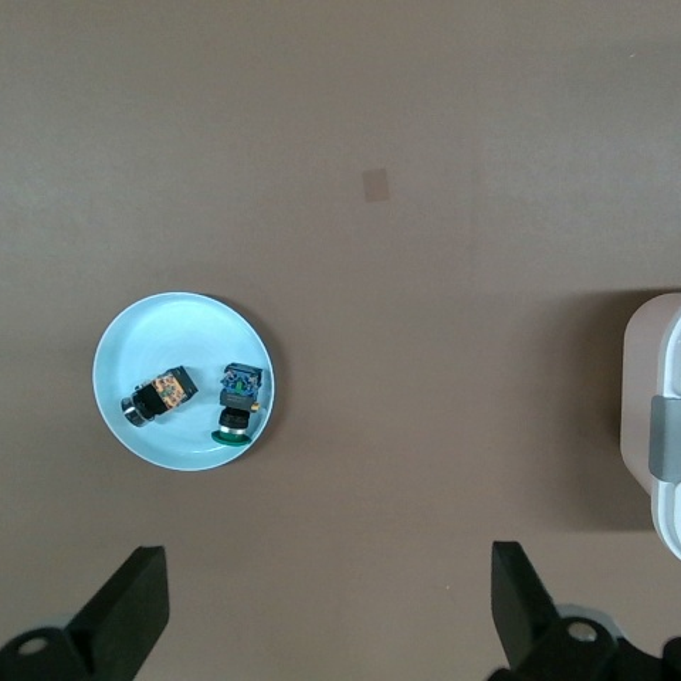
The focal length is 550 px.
Operator: Tell me the sideways distance I'd have to cover to line up with the plate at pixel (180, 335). Roughly is fine.
Robot: left: 181 mm
Operator: what's the forward distance to the plate from the fingertips along the gripper's pointing direction
Roughly is fine.
Robot: 402 mm
Operator: The orange switch — left of the gripper or not? (Y/N)
Robot: Y
Operator: need the TCP aimed at the plate, camera frame up or down?
Robot: up
